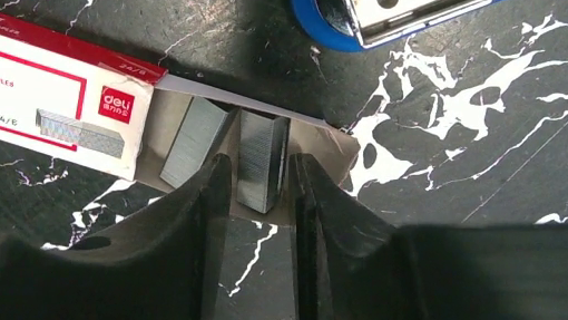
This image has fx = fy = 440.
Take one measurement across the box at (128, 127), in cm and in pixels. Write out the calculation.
True size ≈ 3.9 cm
Opposite edges: (113, 174), (150, 64)
Apparent size = √((150 - 113)² + (174 - 64)²) = 116 px
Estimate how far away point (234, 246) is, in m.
0.176
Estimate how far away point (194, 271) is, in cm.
8.0
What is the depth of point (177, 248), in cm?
7.0
